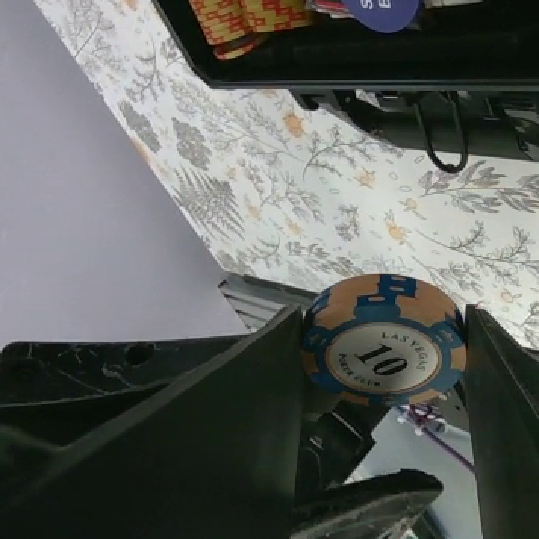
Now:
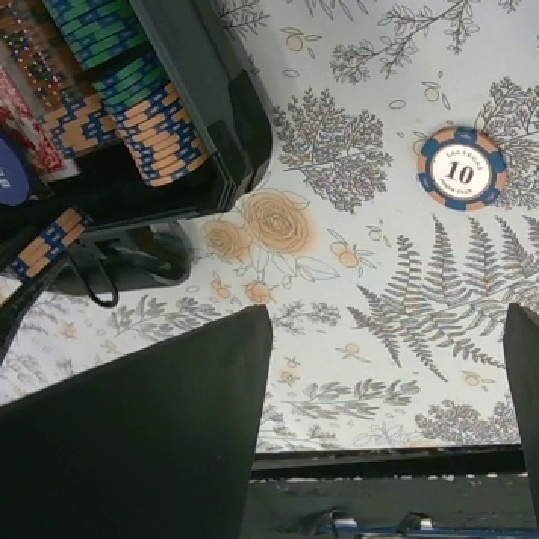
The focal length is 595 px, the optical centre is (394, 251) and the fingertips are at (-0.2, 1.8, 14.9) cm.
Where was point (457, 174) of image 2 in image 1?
out of view
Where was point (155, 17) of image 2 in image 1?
out of view
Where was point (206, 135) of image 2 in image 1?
out of view
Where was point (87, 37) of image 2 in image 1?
out of view
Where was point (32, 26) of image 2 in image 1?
out of view
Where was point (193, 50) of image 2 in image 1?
out of view
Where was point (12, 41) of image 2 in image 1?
out of view
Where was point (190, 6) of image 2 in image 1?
out of view
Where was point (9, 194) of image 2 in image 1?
[385, 17]
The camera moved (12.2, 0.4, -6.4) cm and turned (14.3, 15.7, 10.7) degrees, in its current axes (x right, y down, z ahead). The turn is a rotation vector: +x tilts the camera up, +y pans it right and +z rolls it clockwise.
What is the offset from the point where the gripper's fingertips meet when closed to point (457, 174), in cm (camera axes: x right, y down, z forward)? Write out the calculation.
Match in image 1: out of view, so can't triangulate
Depth ≈ 26.5 cm
Right of the camera = (x - centre x) * depth / focal length = (457 - 394) * 26.5 / 595 = 2.8 cm
Down from the camera = (y - centre y) * depth / focal length = (174 - 251) * 26.5 / 595 = -3.4 cm
Offset = (right, down, depth) - fingertips = (2.8, -3.4, 26.5) - (-0.2, 1.8, 14.9) = (3.0, -5.2, 11.6) cm
If I closed now, would that point be between the fingertips? no
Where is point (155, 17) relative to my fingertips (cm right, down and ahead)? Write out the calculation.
Match in image 1: out of view, so can't triangulate
Depth ≈ 21.8 cm
Right of the camera = (x - centre x) * depth / focal length = (155 - 394) * 21.8 / 595 = -8.8 cm
Down from the camera = (y - centre y) * depth / focal length = (17 - 251) * 21.8 / 595 = -8.6 cm
Offset = (right, down, depth) - fingertips = (-8.8, -8.6, 21.8) - (-0.2, 1.8, 14.9) = (-8.6, -10.4, 6.9) cm
If I closed now, would that point be between the fingertips? no
